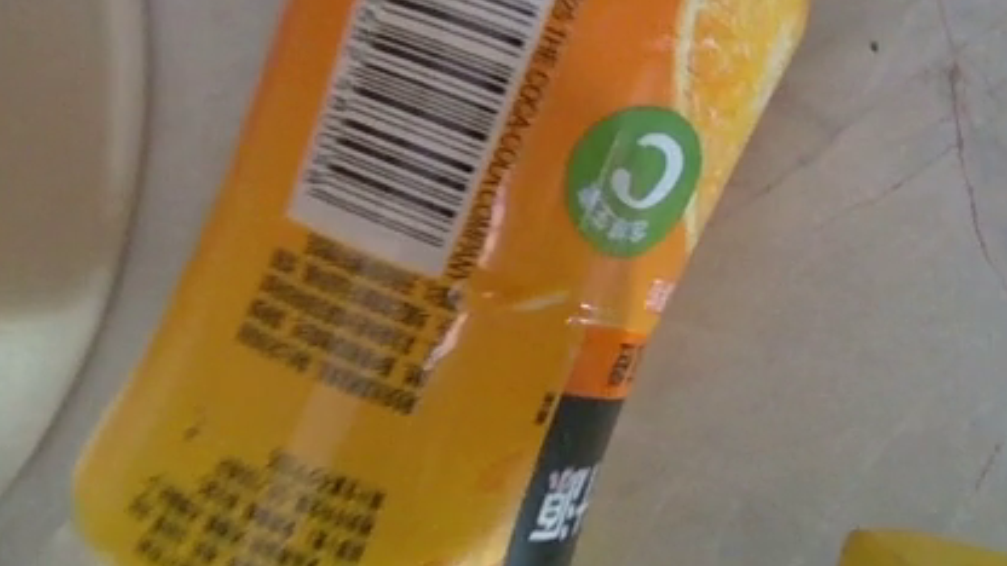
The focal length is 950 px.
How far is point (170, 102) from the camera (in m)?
0.18
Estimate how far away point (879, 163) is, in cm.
13.1
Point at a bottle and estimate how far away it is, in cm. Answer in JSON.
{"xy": [516, 175], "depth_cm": 9.0}
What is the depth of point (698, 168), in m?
0.10
